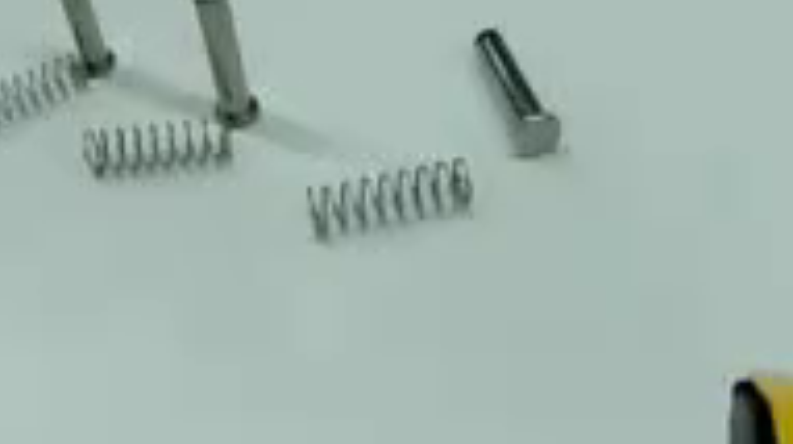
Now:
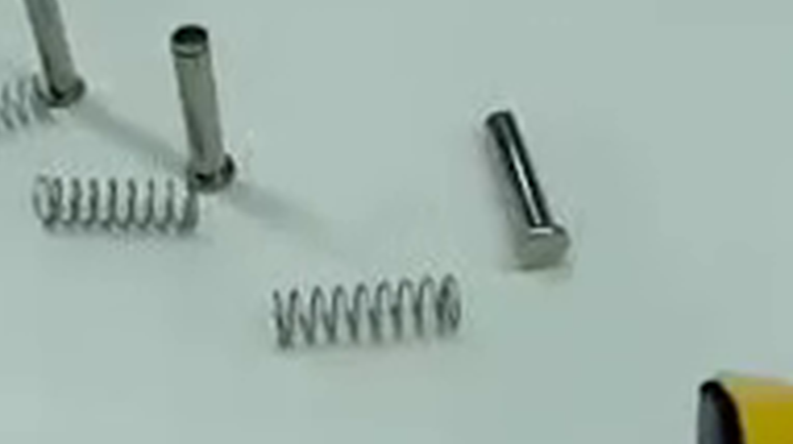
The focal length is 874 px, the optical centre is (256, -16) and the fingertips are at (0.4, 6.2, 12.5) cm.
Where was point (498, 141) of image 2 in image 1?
[487, 55]
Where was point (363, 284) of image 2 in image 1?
[385, 172]
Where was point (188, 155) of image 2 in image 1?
[216, 99]
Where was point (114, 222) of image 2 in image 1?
[157, 162]
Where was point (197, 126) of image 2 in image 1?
[221, 70]
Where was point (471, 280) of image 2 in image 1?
[478, 163]
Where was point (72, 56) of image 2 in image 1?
[101, 30]
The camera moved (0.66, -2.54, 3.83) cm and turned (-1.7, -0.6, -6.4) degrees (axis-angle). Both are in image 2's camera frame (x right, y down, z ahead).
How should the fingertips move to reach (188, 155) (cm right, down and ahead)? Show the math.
Match in image 1: (216, 99)
Lens distortion: small
With the camera's turn undone = (216, 99) rotated by (1.7, 0.6, 6.4) degrees = (214, 68)
Parallax in y = 68 - 155 = -87 px
Pixels from centre = 68 - (-16) = 84 px
Depth = (focal length × move down - pixels from centre × move ahead) / parallax = (874 × (-2.54) - 84 × 3.83) / (-87) = (-2219.96 - 321.72) / (-87) = -2541.68 / (-87) = 29.2 cm
Right of the camera = (x - centre x) × depth / focal length = (188 - 256) × 29.2 / 874 = -2.3 cm
Down from the camera = (y - centre y) × depth / focal length = (155 - (-16)) × 29.2 / 874 = 5.7 cm
From the fingertips = (right, down, depth) - fingertips = (-2.3, 5.7, 29.2) - (0.4, 6.2, 12.5) = (-2.7, -0.5, 16.7) cm
Between the fingers? no
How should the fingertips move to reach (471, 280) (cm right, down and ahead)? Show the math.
Match in image 1: (478, 163)
Lens distortion: too large to triangulate
Depth ≈ 24.1 cm
Right of the camera ≈ 6.3 cm
Down from the camera ≈ 8.7 cm
From the fingertips = (right, down, depth) - fingertips = (6.3, 8.7, 24.1) - (0.4, 6.2, 12.5) = (5.9, 2.5, 11.6) cm
Between the fingers? no
